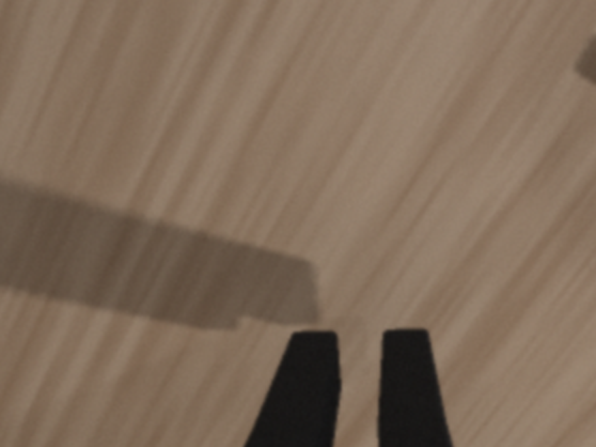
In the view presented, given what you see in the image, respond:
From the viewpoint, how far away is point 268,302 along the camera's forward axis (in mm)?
133

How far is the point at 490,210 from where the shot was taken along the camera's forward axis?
0.385 ft

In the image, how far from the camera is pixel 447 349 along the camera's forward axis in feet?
0.435

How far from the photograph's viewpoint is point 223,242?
0.128m

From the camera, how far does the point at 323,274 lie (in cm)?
12.8

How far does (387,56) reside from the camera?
0.353 feet

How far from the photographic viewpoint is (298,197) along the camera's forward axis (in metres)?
0.122
